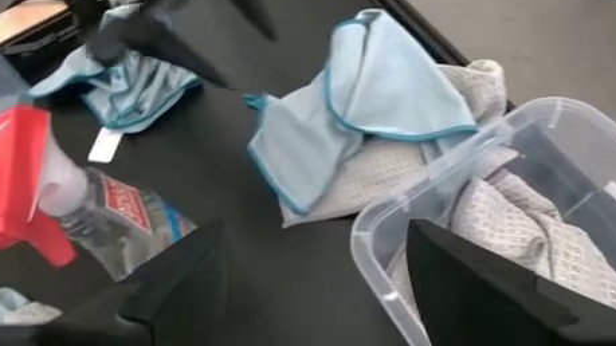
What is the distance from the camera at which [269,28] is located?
0.366 m

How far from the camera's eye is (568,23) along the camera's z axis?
1.594 metres

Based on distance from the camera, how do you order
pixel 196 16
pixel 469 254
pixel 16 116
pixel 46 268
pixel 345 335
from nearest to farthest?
pixel 469 254, pixel 16 116, pixel 345 335, pixel 46 268, pixel 196 16

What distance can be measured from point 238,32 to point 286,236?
1.024ft

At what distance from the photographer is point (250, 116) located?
0.526m

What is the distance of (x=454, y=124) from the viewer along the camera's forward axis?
410 mm

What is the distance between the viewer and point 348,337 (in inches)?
15.43

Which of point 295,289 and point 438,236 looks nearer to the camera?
point 438,236

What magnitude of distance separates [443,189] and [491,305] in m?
0.240

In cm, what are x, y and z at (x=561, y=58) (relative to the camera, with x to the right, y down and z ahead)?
(87.4, -39.8, 153.5)

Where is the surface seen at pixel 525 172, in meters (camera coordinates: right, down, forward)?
(0.170, -0.001, 0.350)

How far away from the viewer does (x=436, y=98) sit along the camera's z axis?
1.381 feet

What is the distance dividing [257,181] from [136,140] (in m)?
0.181

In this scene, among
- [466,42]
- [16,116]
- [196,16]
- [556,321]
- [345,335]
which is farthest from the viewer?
[466,42]

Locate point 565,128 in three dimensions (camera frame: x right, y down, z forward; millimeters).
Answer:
(176, -31, 306)

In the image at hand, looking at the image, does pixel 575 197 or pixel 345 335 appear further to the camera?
pixel 345 335

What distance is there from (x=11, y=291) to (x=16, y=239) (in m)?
0.330

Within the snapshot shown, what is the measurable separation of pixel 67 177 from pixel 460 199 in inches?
10.01

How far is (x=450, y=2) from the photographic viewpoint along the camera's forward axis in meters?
1.731

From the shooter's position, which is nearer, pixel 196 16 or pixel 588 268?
pixel 588 268

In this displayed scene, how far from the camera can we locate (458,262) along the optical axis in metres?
0.084

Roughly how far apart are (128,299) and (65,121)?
0.610 metres

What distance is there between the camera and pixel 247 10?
13.85 inches
